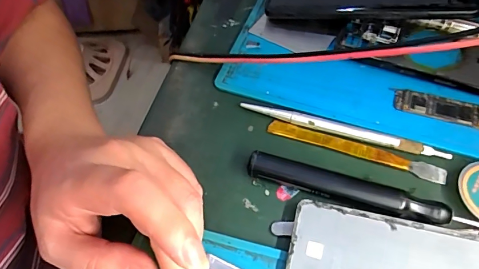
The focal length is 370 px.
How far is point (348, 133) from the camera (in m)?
0.261
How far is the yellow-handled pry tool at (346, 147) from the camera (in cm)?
25.8
